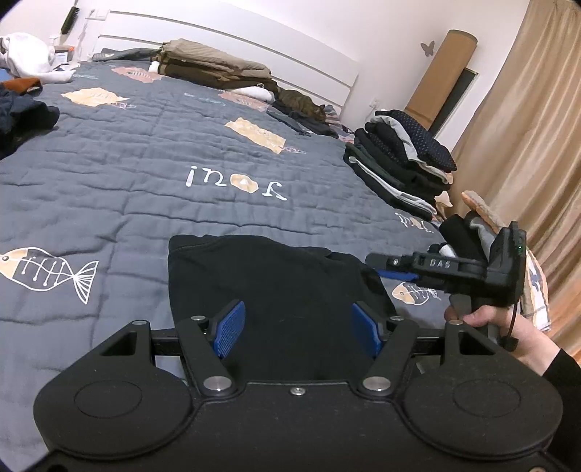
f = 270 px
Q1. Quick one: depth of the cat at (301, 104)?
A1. Around 1.33 metres

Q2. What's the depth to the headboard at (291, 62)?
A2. Around 1.48 metres

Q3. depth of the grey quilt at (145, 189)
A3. Around 0.35 metres

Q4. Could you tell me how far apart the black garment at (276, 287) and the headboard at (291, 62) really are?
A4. Around 1.69 metres

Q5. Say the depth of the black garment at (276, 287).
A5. Around 0.28 metres

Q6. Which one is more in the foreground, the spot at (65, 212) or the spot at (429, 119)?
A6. The spot at (65, 212)

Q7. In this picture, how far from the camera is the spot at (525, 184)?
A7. Around 1.09 metres

